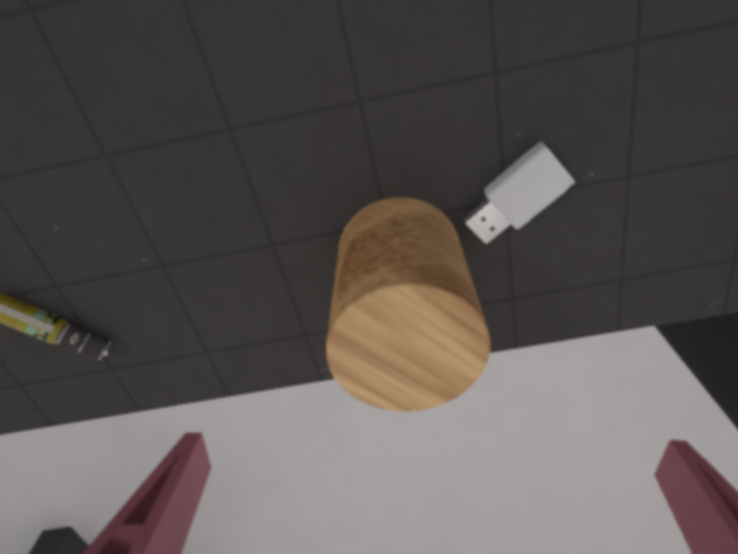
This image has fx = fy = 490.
[request] The USB stick at column 519, row 194 closer than 10in to the lens? Reply YES or NO.
[reply] YES
[request] Say which is more distant from the camera: the battery at column 46, row 327 or the point at column 10, row 545.
[reply] the point at column 10, row 545
[request] Of the point at column 608, row 444 and the cylinder at column 405, row 309, which lies nearer to the camera?
[reply] the cylinder at column 405, row 309
[request] I need to know: is the point at column 280, row 501 nearer the camera than the point at column 26, row 252 is? Reply YES or NO.
[reply] NO
